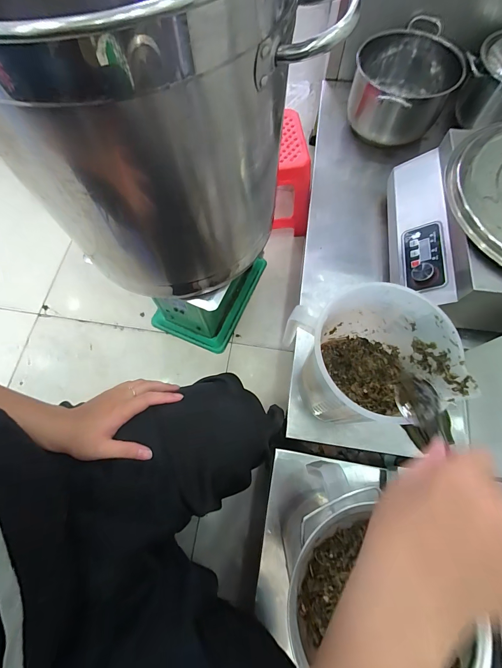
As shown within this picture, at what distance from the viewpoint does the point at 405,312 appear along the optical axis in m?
0.48

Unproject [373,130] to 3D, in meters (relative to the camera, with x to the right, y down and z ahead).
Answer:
(0.348, -0.580, 0.879)

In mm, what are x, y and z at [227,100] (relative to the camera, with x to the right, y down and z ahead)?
(-22, -219, 286)

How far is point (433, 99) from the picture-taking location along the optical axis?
781 millimetres

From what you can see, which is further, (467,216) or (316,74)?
(316,74)

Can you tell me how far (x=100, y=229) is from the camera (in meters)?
0.38

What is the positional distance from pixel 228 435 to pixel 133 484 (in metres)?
0.12

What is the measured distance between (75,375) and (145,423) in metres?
0.66

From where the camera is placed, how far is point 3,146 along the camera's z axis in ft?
0.99

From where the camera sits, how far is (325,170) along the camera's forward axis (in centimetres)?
95.3

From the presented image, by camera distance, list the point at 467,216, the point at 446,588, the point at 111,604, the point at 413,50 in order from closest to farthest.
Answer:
the point at 446,588 < the point at 111,604 < the point at 467,216 < the point at 413,50

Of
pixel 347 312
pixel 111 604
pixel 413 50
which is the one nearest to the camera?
pixel 111 604

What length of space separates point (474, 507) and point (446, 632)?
0.07 m

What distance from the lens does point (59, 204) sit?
1.193ft

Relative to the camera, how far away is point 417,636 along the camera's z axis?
0.17m

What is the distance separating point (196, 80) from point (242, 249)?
27.6cm

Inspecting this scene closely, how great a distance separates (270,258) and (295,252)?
3.26 inches

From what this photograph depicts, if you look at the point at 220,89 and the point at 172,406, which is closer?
the point at 220,89

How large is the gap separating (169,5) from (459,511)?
1.191 feet

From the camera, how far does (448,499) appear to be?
18.9 cm

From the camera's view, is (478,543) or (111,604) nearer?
(478,543)

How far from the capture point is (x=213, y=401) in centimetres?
41.6

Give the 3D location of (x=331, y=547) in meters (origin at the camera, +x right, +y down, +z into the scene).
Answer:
(0.089, 0.234, 0.346)
